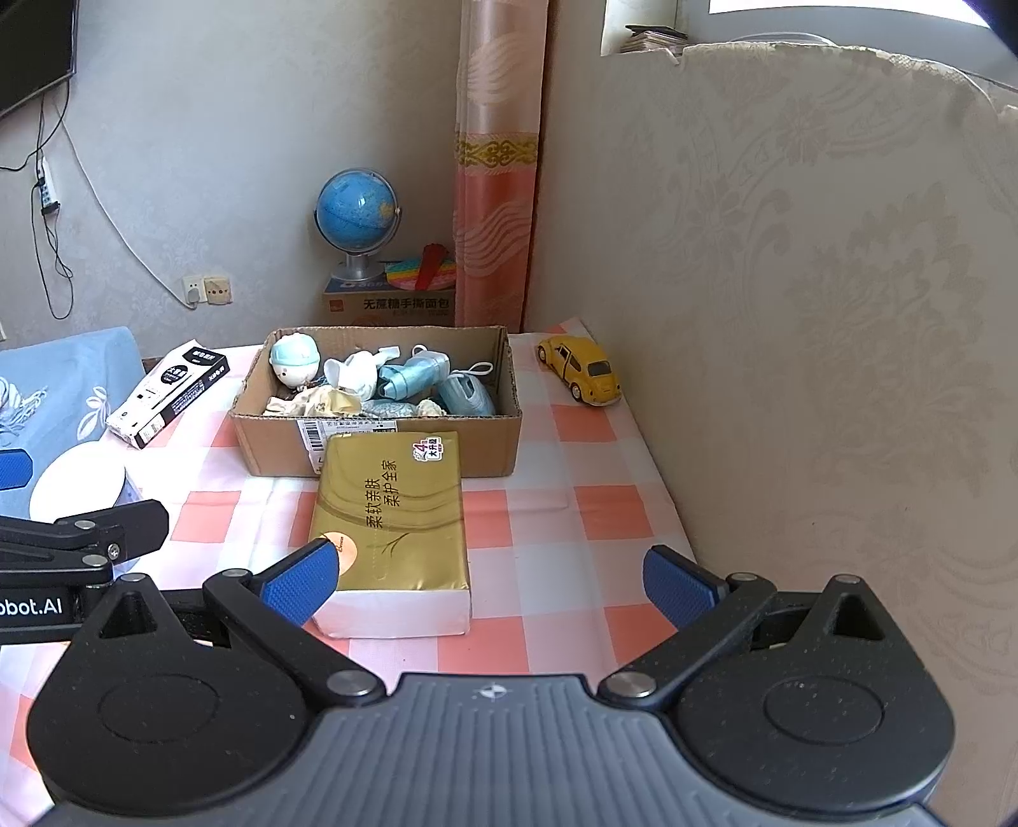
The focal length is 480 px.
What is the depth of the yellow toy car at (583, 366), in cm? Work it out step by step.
True size ≈ 5.3 cm
Edge pixels: (565, 384), (602, 349)
Apparent size = sqrt((602 - 565)^2 + (384 - 349)^2) = 51 px
Distance from the camera = focal length * true size / apparent size = 480 * 5.3 / 51 = 49.9 cm
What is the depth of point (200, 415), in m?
0.432
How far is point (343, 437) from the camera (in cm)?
32.9
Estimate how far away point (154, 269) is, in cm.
112.7
